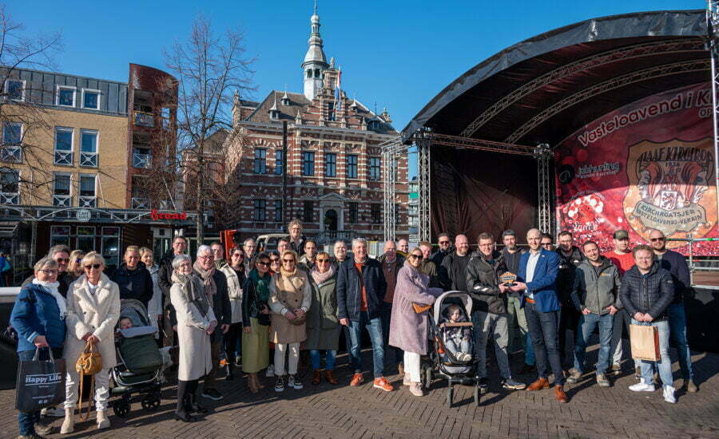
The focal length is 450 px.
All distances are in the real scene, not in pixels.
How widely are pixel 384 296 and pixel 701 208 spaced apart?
10028 mm

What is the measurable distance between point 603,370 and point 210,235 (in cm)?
2705

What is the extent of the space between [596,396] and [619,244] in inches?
85.2

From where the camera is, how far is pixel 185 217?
19.6 metres

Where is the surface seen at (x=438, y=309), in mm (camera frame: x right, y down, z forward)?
(934, 1066, 5383)

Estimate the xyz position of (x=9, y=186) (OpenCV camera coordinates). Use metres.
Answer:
(-11.07, -1.05, 14.34)

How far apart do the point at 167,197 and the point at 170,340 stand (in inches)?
668

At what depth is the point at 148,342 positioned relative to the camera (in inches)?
195

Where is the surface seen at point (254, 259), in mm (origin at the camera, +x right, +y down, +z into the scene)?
(-1492, 573, 6445)

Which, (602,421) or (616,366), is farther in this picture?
(616,366)

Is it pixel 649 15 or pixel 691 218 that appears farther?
pixel 691 218

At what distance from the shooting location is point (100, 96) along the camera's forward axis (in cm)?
2475

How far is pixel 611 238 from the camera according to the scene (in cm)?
1362

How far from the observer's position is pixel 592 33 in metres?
9.31

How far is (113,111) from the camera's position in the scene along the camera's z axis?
2477 centimetres

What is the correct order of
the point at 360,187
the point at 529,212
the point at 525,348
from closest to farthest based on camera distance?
the point at 525,348 < the point at 529,212 < the point at 360,187

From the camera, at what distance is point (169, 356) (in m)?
5.52

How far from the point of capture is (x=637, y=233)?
12.9 meters

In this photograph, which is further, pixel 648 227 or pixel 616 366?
pixel 648 227

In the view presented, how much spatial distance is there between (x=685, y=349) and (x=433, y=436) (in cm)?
356

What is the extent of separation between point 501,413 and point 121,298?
15.0 feet

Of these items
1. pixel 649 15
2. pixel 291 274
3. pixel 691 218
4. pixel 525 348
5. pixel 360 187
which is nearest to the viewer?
pixel 291 274

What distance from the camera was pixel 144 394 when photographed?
210 inches
